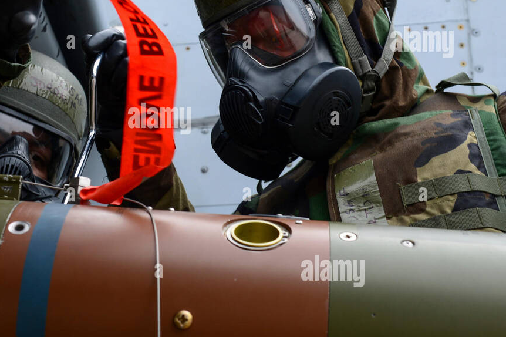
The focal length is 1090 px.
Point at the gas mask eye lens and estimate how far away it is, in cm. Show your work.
Position in the image: (262, 33)
Edges: (204, 51), (309, 17)
Size in pixels = √((309 − 204)² + (51 − 17)²) = 110 px
Physical size ≈ 14.4 cm
Depth = focal length × physical size ÷ size in pixels = 1090 × 14.4 ÷ 110 = 142.7 cm
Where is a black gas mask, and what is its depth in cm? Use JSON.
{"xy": [279, 86], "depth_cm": 137.7}
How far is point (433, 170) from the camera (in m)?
1.314
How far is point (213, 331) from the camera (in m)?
1.005
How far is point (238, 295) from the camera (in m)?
1.013
